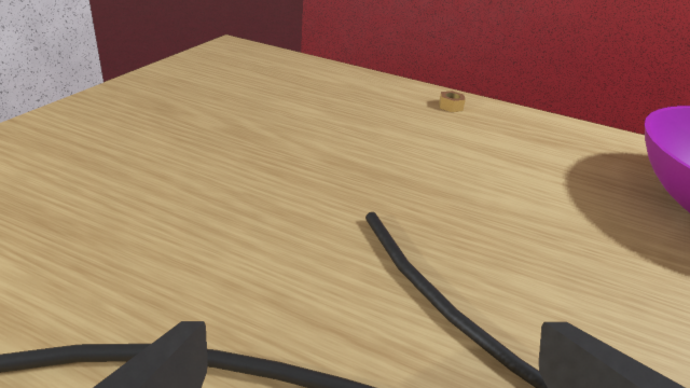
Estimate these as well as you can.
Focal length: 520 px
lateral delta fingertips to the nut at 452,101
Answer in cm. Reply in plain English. The TCP must translate sideways to align with the nut at 452,101, by 8.0 cm right.
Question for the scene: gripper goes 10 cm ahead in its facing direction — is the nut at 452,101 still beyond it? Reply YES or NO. YES
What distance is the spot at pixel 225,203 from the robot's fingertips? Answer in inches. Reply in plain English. The distance separating the spot at pixel 225,203 from the fingertips is 6.4 in.
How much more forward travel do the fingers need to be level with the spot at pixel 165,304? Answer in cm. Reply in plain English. The spot at pixel 165,304 lies ahead of the gripper tips, along the gripper axis, by 7.0 cm.
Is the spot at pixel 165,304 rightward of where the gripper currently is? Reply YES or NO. NO
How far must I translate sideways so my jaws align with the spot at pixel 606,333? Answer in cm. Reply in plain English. The arm's lateral step to align the jaws with the spot at pixel 606,333 is 10.9 cm right.
